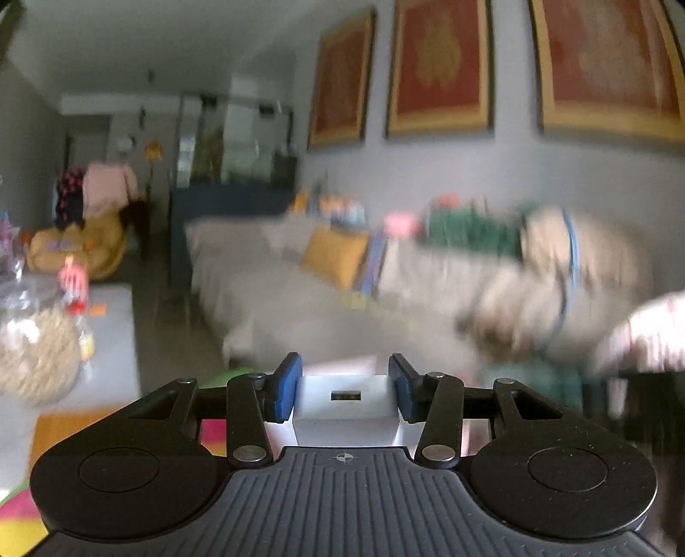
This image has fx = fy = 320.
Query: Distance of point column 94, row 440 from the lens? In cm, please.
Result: 5.0 cm.
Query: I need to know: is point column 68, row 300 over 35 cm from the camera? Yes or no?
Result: Yes.
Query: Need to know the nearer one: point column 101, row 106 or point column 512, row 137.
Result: Point column 512, row 137.
